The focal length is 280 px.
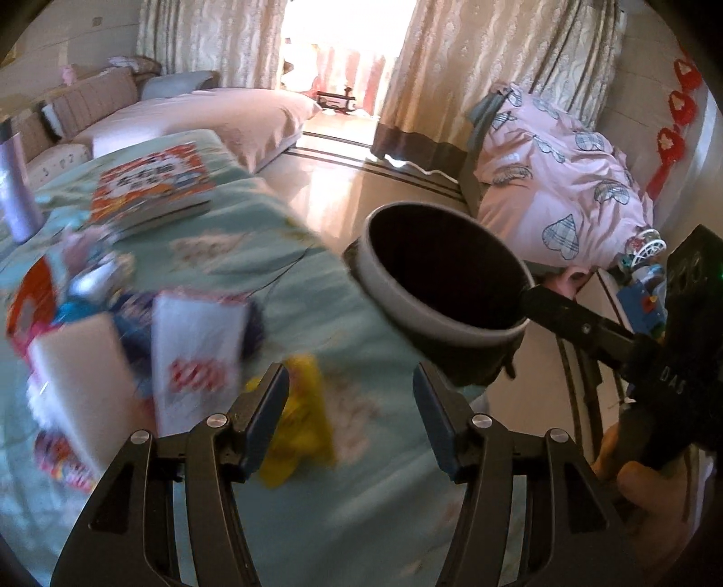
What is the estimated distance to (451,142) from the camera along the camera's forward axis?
1599 mm

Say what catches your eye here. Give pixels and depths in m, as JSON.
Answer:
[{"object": "teal flowered cloth", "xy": [293, 288], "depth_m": 0.229}, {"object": "pink-quilted chair", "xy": [565, 190], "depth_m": 0.871}, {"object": "picture book", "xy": [149, 185], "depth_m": 0.254}, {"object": "round grey trash bin", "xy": [407, 315], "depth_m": 0.215}, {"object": "yellow wrapper", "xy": [298, 429], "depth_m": 0.124}]

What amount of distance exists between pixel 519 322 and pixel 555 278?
1.139m

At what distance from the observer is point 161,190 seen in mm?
251

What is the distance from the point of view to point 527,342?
907mm

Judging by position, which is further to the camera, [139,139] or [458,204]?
[458,204]

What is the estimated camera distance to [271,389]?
0.309 ft

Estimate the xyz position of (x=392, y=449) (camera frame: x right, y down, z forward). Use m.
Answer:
(0.028, 0.096, 0.156)

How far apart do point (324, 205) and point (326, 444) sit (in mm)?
1205

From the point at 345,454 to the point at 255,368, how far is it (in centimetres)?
8.3

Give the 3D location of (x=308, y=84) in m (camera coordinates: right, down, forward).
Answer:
(-0.456, -2.449, 2.514)

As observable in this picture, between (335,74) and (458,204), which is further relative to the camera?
(335,74)

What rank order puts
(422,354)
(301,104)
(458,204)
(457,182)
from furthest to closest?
(457,182), (458,204), (301,104), (422,354)

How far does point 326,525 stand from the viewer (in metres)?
0.116

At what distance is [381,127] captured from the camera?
1.577m

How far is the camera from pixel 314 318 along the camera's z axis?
212 mm

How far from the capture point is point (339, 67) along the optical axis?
2.354 m

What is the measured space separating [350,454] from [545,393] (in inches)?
37.85
